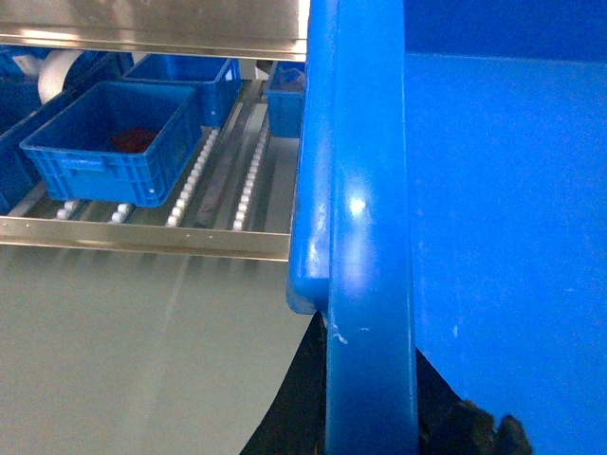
What's the front-to-back distance from the spot at <387, 348> to the spot at <52, 163>, relative to the camera? I need it in cm.
86.3cm.
What's the front-to-back distance from the spot at <371, 149> to the spot at <89, 183>, relative to the camera? I need it in cm.
88.9cm.
What's the front-to-back distance from the spot at <527, 233> to the spot at <185, 188>, relative to the camera? I need it in cm.
84.8cm.
What is the distance between the camera and the spot at <204, 237>? I need it in cm.
92.9cm.
Could you work out the distance between the spot at <89, 183> and the spot at <527, 233>? I need it in cm.
101.2cm.
What distance is there between the spot at <371, 149> and the spot at <52, 163>? I need it in cm.
108.4cm.
